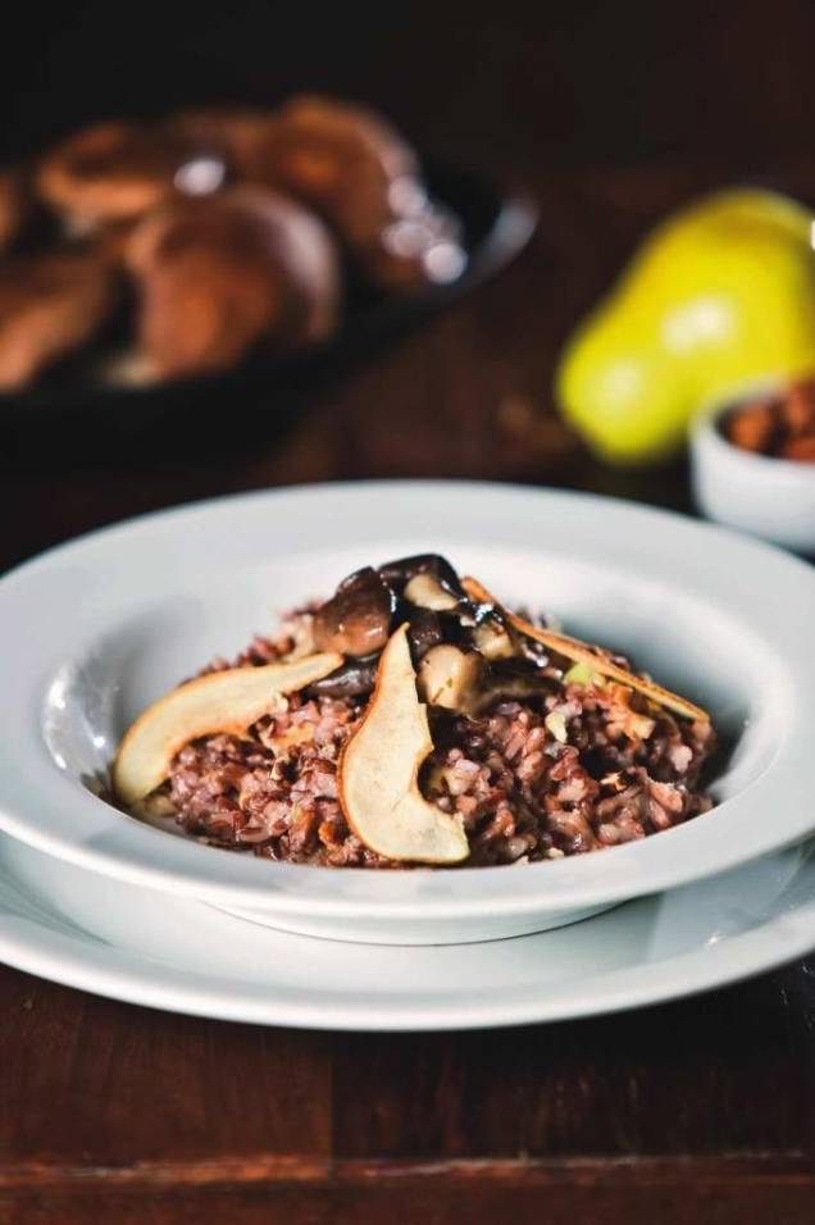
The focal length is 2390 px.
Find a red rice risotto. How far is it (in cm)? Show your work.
Pixel: (483, 734)
Edges: (114, 770), (709, 734)
Apparent size = sqrt((709 - 114)^2 + (770 - 734)^2) = 596 px
True size ≈ 15.0 cm
Distance from the camera = focal length * true size / apparent size = 2390 * 15.0 / 596 = 60.2 cm
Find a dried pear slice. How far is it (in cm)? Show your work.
Pixel: (587, 656)
Edges: (461, 584), (707, 720)
Apparent size = sqrt((707 - 461)^2 + (720 - 584)^2) = 281 px
True size ≈ 7.2 cm
Distance from the camera = focal length * true size / apparent size = 2390 * 7.2 / 281 = 61.2 cm
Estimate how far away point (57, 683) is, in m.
0.646
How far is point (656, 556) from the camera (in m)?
0.719
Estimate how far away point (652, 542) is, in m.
0.728
